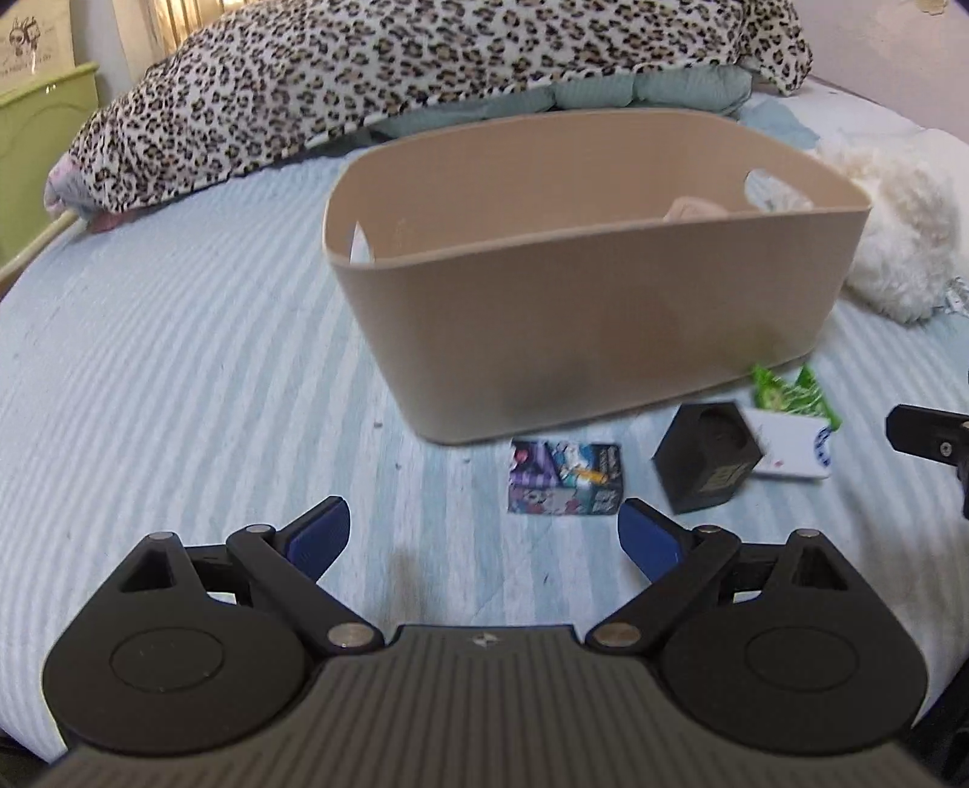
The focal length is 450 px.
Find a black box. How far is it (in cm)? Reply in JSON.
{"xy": [707, 457], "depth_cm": 16.6}
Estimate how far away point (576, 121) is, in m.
0.295
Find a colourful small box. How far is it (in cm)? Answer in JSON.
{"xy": [566, 478], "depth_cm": 18.8}
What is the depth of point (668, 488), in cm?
19.6
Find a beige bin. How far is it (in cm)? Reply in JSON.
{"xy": [581, 316], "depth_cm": 17.3}
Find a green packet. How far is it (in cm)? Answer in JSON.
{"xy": [794, 397], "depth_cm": 21.0}
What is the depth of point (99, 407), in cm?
28.2
